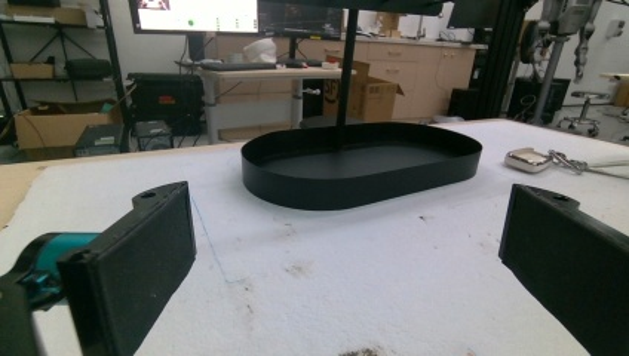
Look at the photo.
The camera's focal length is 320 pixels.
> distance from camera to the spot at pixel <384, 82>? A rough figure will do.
2.3 meters.
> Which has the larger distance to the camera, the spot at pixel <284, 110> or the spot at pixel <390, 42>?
The spot at pixel <390, 42>.
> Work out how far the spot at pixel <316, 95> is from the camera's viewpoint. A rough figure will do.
2.6 meters.
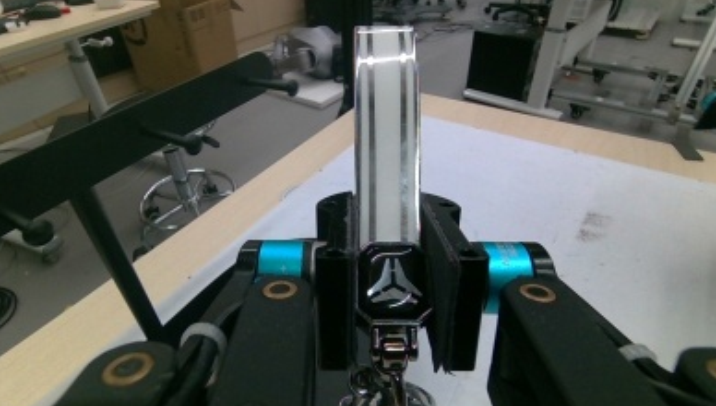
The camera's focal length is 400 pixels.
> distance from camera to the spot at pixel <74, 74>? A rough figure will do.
1.6 meters.
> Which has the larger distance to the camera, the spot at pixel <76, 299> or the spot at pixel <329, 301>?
The spot at pixel <76, 299>.
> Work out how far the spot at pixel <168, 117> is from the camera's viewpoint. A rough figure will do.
0.2 meters.
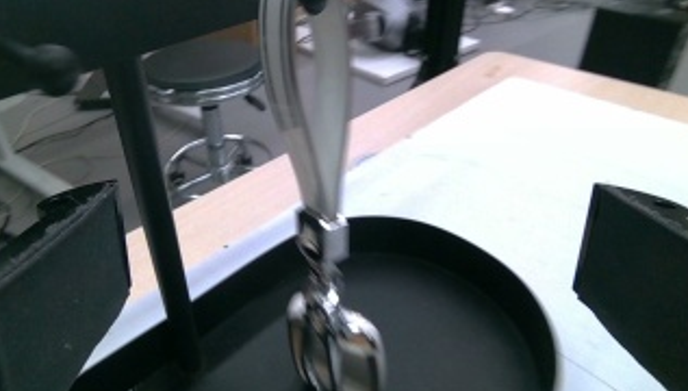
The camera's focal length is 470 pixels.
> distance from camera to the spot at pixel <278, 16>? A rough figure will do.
0.1 meters.
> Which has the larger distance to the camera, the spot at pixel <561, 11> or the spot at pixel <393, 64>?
The spot at pixel <561, 11>.
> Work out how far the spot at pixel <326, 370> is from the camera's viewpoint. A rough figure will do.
0.2 meters.
